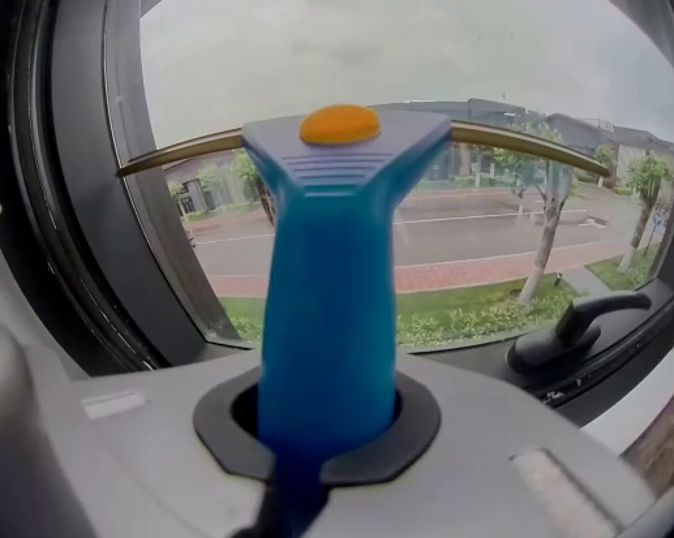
Measured from the camera, pixel (325,319) is 2.4 inches away.
Looking through the camera, pixel (411,369) is about 3.0 inches away.
Along the camera's viewing axis, pixel (245,364) is 2.9 inches out.
The camera depth at pixel (309,328) is 2.4 inches.
The camera depth at pixel (303,263) is 2.5 inches.
The z-distance from the camera to pixel (230,390) is 2.3 inches.
